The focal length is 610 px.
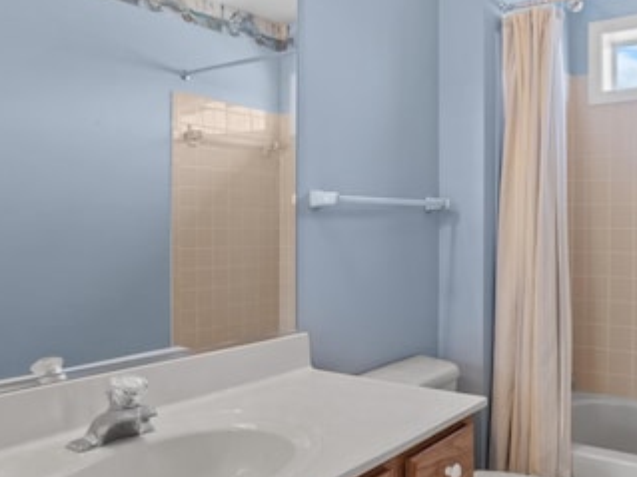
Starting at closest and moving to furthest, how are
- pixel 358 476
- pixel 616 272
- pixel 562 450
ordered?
pixel 358 476
pixel 562 450
pixel 616 272

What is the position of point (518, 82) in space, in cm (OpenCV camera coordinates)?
(75, -59, 220)

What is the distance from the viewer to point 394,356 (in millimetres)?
2160

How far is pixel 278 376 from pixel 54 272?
0.63 meters

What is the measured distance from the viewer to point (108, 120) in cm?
139

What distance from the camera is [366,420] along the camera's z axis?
1.30 m

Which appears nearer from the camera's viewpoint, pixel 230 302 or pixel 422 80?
pixel 230 302

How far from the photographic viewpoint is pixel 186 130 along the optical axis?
5.01 feet

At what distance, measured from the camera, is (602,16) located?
2.77 m

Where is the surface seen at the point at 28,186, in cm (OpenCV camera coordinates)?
(-52, -10, 127)

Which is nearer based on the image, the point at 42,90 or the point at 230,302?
the point at 42,90

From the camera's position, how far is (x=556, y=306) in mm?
2161

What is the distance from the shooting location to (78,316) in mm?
1354

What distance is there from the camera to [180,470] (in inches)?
50.8

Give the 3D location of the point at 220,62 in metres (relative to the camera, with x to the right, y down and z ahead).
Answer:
(-0.23, -0.44, 1.61)

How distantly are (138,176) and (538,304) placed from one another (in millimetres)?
1411

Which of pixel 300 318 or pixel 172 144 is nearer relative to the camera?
pixel 172 144

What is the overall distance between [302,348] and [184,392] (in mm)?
381

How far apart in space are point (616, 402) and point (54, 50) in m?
2.57

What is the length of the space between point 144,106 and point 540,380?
61.8 inches

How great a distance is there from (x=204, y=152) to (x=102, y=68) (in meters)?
0.30

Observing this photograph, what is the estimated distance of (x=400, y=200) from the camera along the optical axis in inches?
82.0

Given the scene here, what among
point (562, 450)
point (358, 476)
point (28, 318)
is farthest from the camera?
point (562, 450)
